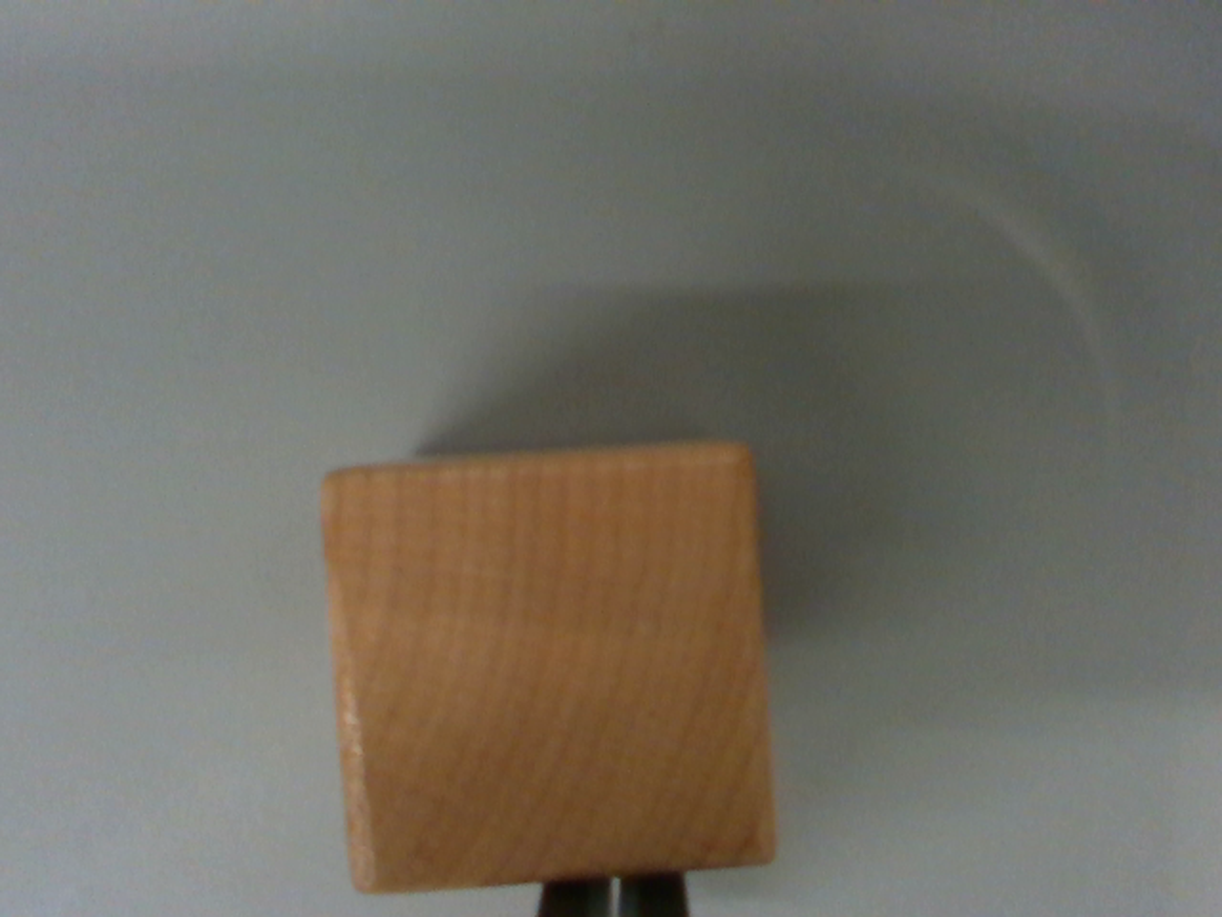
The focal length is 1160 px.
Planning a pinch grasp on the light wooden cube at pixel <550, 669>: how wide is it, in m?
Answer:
roughly 0.044 m
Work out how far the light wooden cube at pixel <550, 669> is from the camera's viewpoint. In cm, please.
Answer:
11.8 cm or so.
